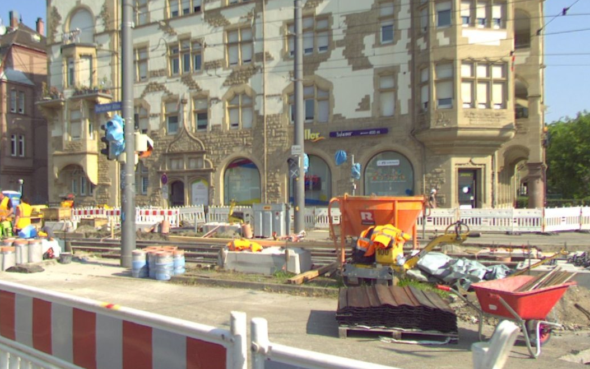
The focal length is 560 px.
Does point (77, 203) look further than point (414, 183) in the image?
Yes

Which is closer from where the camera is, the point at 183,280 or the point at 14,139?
the point at 183,280

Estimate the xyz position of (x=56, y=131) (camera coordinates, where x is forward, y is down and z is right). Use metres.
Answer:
(38.27, -3.75, -17.11)

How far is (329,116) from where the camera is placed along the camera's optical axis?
101ft

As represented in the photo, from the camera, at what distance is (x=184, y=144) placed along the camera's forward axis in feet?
112

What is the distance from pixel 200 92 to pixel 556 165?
1522 inches

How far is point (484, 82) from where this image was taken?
2802 cm

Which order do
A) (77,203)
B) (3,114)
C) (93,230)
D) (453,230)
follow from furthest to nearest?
(3,114), (77,203), (93,230), (453,230)

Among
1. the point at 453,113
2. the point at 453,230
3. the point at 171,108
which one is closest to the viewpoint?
the point at 453,230

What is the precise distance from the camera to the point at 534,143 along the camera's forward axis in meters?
32.1

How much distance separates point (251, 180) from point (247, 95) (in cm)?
480

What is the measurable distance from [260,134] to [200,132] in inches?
325

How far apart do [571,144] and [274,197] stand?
127ft

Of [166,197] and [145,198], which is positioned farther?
[145,198]

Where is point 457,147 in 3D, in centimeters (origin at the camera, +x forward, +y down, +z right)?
(2760, -163, 735)

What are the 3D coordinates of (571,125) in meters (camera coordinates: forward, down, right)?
(59.03, -5.47, 25.98)

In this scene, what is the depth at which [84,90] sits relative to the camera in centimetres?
3666

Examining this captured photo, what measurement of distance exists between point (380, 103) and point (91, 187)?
63.8ft

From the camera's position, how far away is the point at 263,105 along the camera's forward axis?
32.1m

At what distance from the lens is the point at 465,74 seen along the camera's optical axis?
90.8 feet

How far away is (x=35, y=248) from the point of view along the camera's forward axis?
11903 mm

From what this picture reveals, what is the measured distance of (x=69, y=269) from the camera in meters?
12.4

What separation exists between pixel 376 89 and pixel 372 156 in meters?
3.35
